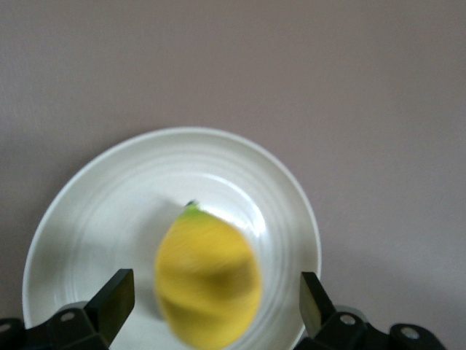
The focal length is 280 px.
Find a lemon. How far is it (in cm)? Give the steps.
Pixel: (209, 280)
Edge pixels: (176, 335), (237, 228)
Size in pixels = sqrt((237 - 176)**2 + (335 - 228)**2) = 123 px
True size ~ 7.9 cm
Distance from the camera = focal length * true size / size in pixels = 280 * 7.9 / 123 = 18.0 cm
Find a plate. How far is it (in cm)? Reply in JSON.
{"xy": [95, 211], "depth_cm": 18.6}
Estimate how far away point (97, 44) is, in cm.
18.8
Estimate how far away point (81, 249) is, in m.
0.183
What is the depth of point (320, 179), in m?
0.253
